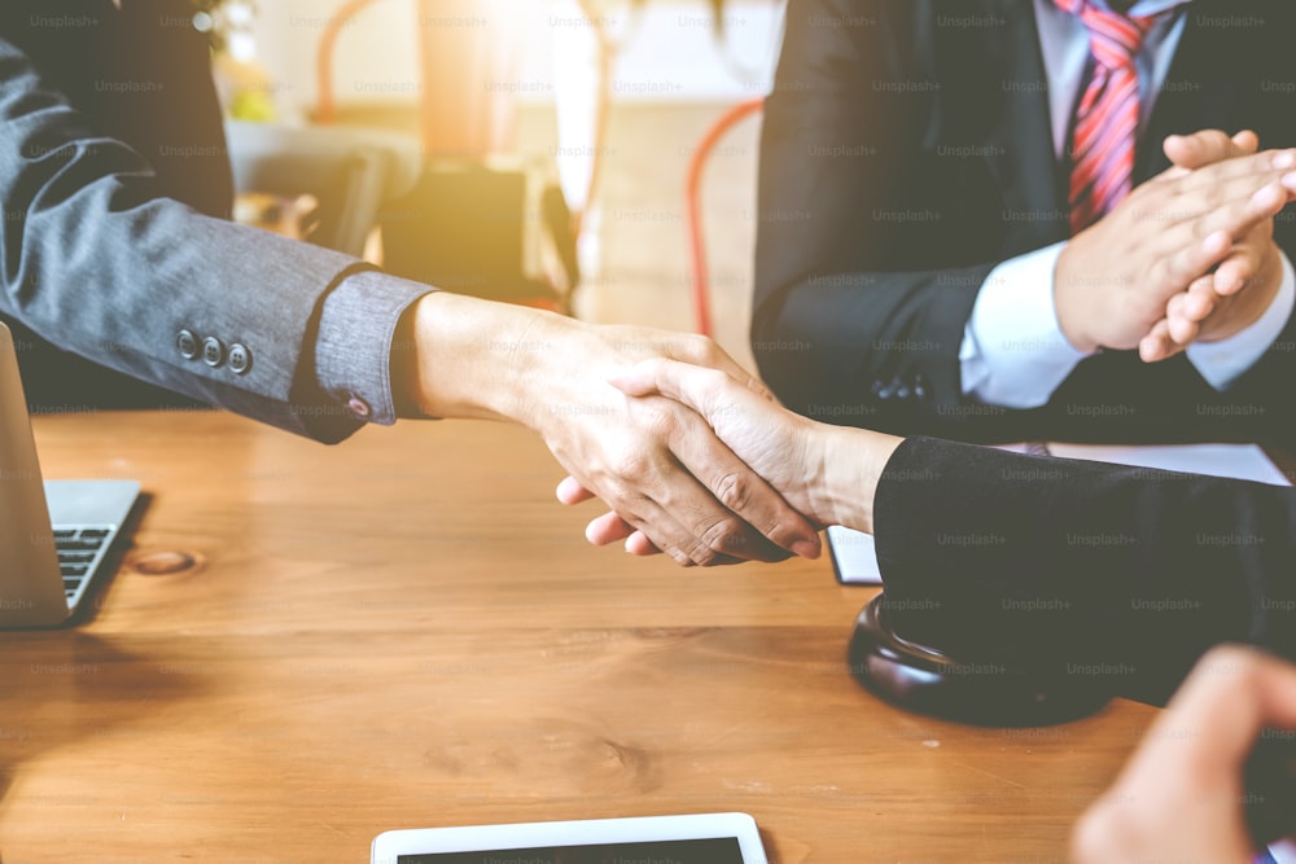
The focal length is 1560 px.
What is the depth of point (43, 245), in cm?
80.2
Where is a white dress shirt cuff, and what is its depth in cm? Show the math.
Location: (1016, 334)
Endpoints: (1006, 407), (1029, 253)
Size in pixels = sqrt((1029 - 1006)**2 + (407 - 253)**2) = 156 px
Physical size ~ 9.5 cm
Depth = focal length * physical size / size in pixels = 1560 * 9.5 / 156 = 95.0 cm
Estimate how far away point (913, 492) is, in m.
0.681
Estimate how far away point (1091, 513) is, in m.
0.663
